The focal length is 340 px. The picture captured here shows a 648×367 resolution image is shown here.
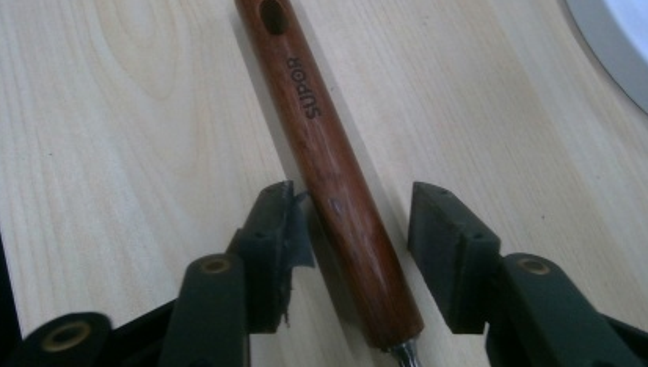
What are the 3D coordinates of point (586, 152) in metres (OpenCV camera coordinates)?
(0.094, -0.011, 0.122)

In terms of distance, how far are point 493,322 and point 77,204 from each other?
0.13 m

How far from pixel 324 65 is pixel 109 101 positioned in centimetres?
7.8

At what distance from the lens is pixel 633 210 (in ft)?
0.39

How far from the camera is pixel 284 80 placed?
10.5 cm

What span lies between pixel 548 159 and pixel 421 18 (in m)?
0.07

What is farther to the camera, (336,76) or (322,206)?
(336,76)

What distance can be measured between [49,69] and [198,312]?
4.79 inches

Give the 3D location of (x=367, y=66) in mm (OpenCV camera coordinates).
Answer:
(16, -43, 126)

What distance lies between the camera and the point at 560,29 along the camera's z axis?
0.13 m

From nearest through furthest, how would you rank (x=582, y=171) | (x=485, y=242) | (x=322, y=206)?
(x=485, y=242) → (x=322, y=206) → (x=582, y=171)

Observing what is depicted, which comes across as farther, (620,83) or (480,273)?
(620,83)

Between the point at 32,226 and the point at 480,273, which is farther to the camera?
the point at 32,226

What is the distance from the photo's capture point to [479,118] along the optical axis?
123 mm

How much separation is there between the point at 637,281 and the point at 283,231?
12.2 centimetres

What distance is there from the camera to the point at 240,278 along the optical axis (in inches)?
2.42

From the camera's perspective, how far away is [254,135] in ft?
0.39

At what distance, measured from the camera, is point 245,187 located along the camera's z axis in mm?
116

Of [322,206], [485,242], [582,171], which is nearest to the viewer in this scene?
[485,242]

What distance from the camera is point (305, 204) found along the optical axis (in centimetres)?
10.6

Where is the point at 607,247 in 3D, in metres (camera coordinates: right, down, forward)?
(0.097, 0.022, 0.116)

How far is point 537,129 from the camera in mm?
123
